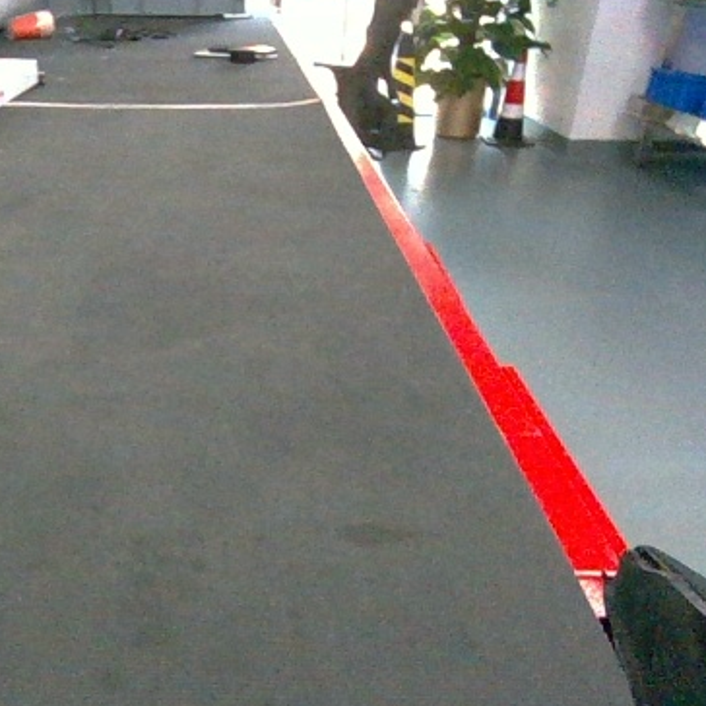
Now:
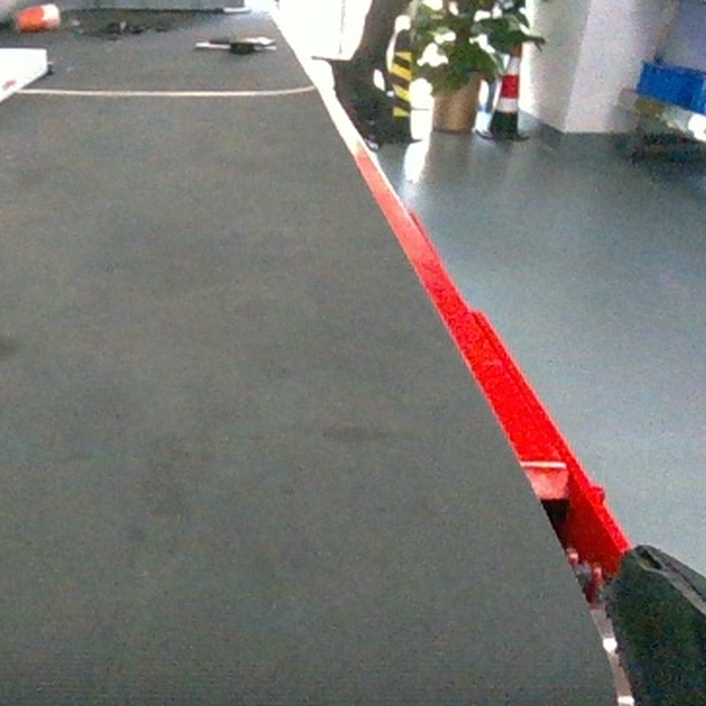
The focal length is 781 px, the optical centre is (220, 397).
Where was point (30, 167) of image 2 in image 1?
[12, 190]
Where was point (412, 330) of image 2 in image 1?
[435, 391]
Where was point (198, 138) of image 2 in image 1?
[195, 157]
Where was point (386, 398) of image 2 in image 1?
[410, 482]
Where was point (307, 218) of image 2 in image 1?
[313, 250]
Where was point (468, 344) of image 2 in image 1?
[500, 409]
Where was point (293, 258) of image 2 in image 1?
[299, 300]
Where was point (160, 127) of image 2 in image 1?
[154, 143]
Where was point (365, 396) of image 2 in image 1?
[385, 479]
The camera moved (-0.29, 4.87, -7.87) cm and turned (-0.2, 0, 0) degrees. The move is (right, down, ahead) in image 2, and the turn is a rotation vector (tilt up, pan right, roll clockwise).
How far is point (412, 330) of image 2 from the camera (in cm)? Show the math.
Match in image 1: (435, 391)
Lens distortion: small
With the camera's turn undone = (435, 391) rotated by (0.2, 0, 0) degrees = (435, 388)
Shift in y = 388 - 330 = 58 px
Pixels from centre = 388 - 397 = -9 px
Depth = (focal length * move down - pixels from centre * move ahead) / shift = (781 * 4.87 - (-9) * (-7.87)) / 58 = (3803.47 - 70.83) / 58 = 3732.64 / 58 = 64.4 cm
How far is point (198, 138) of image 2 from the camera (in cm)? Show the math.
Match in image 1: (195, 157)
Lens distortion: small
With the camera's turn undone = (195, 157) rotated by (0.2, 0, 0) degrees = (195, 154)
Shift in y = 154 - 138 = 16 px
Pixels from centre = 154 - 397 = -243 px
Depth = (focal length * move down - pixels from centre * move ahead) / shift = (781 * 4.87 - (-243) * (-7.87)) / 16 = (3803.47 - 1912.41) / 16 = 1891.06 / 16 = 118.2 cm
